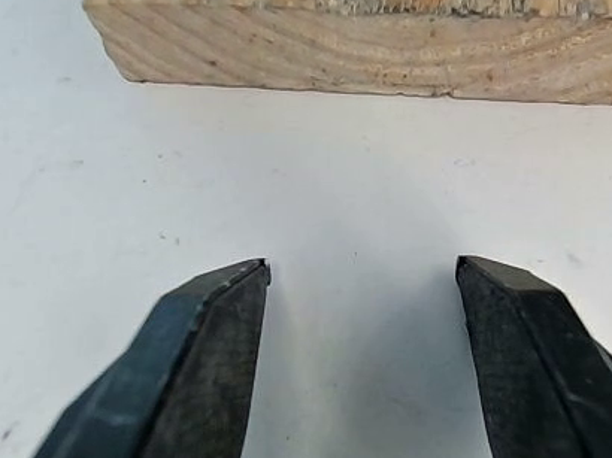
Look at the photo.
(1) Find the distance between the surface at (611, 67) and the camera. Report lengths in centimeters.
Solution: 10.6cm
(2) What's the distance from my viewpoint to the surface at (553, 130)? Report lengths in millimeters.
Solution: 113mm
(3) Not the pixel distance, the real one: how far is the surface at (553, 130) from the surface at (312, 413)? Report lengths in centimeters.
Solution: 9.2cm
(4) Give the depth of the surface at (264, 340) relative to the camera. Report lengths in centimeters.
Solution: 10.2cm
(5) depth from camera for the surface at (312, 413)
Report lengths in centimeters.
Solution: 9.2cm
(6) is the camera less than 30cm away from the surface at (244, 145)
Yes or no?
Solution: yes
